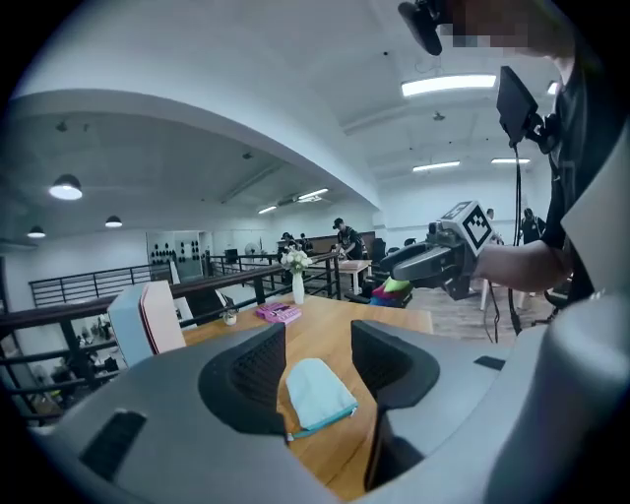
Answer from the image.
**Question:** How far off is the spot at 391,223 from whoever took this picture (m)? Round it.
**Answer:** Its depth is about 4.63 metres.

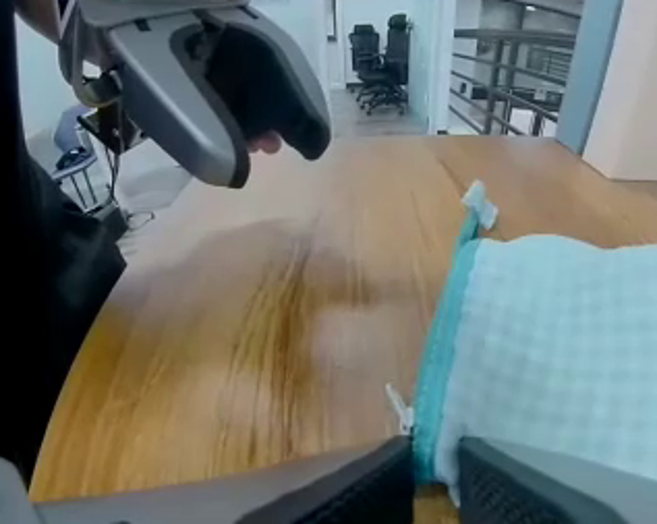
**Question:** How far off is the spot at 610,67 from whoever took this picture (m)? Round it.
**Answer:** Its depth is about 0.21 metres.

